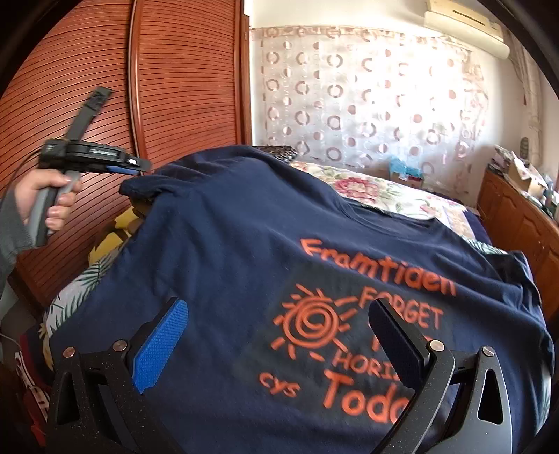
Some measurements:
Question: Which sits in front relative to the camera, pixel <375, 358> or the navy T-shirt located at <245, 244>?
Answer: pixel <375, 358>

